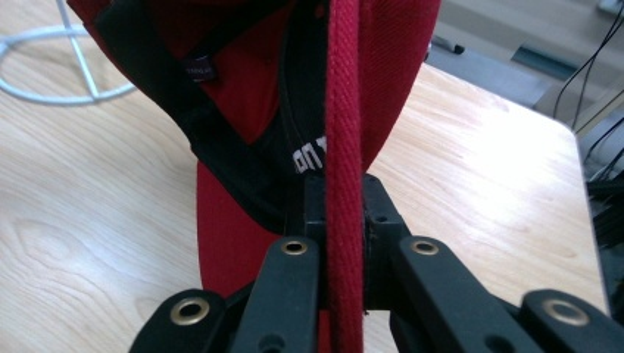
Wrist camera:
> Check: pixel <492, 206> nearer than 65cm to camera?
yes
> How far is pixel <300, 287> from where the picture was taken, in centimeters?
Roughly 6.1cm.
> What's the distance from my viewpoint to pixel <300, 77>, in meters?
Maybe 0.137m.
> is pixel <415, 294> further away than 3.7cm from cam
yes
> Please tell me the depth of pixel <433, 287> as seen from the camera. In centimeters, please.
The depth is 5.9cm.
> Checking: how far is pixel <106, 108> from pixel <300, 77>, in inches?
Close to 9.2in.
